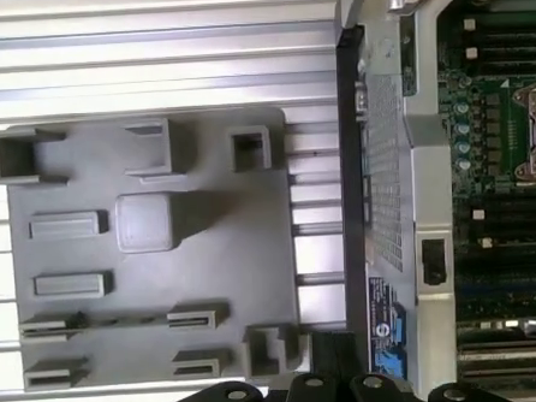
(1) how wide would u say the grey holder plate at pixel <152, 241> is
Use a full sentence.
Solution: Edge to edge, the grey holder plate at pixel <152, 241> spans 8.5in.
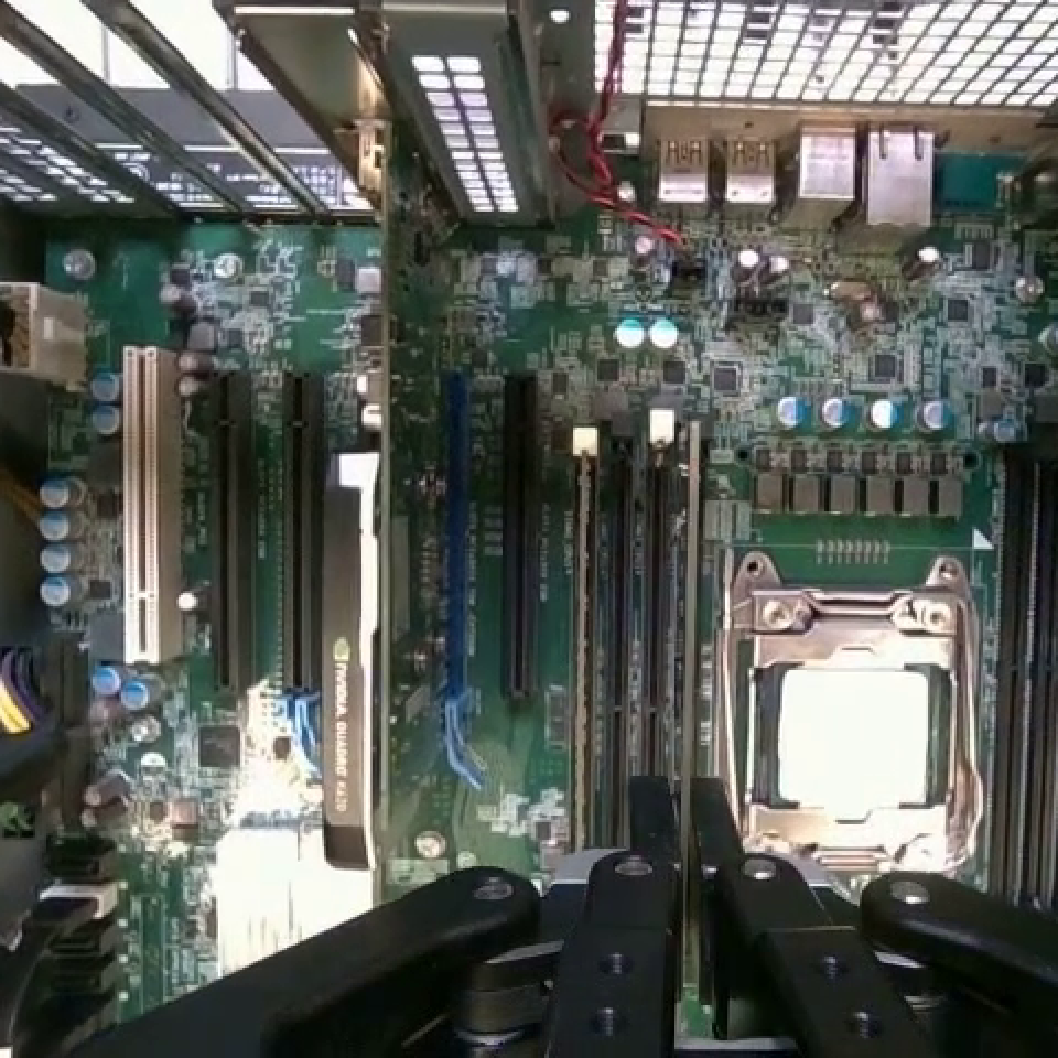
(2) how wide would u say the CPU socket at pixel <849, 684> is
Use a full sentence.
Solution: Edge to edge, the CPU socket at pixel <849, 684> spans 2.9in.
